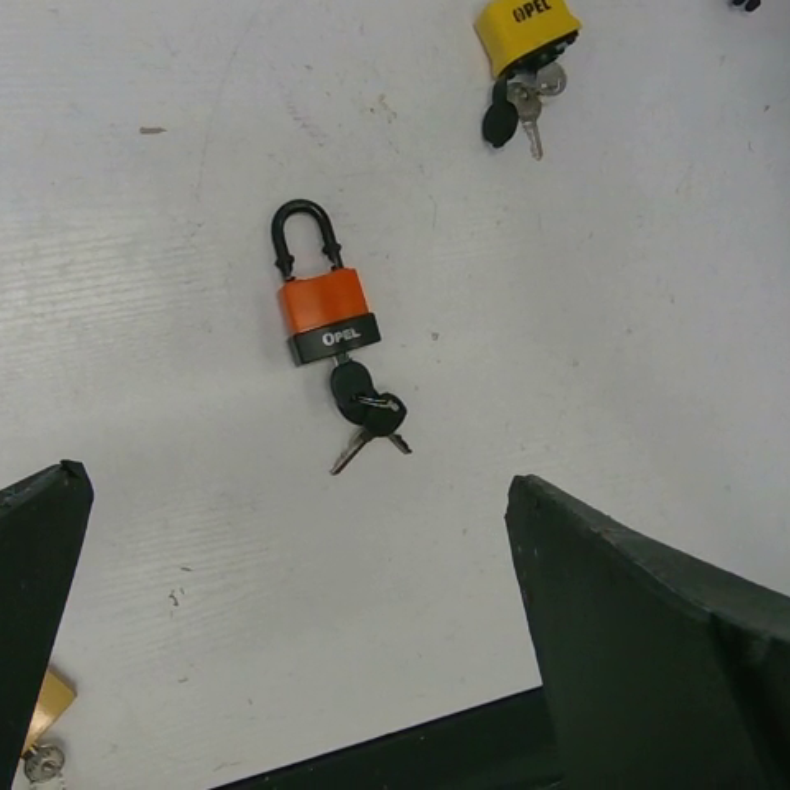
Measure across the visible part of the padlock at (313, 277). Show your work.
True size ~ 8.5 cm
Edge pixels: (287, 202), (340, 354)
Size in the image = sqrt((340 - 287)**2 + (354 - 202)**2) = 161 px
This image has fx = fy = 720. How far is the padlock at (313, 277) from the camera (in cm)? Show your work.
Distance = focal length * true size / size in the image = 720 * 8.5 / 161 = 38.0 cm
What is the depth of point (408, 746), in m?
0.410
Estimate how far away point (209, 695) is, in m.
0.378
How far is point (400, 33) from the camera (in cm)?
38.9
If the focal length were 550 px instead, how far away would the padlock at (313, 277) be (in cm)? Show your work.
Distance = focal length * true size / size in the image = 550 * 8.5 / 161 = 29.0 cm
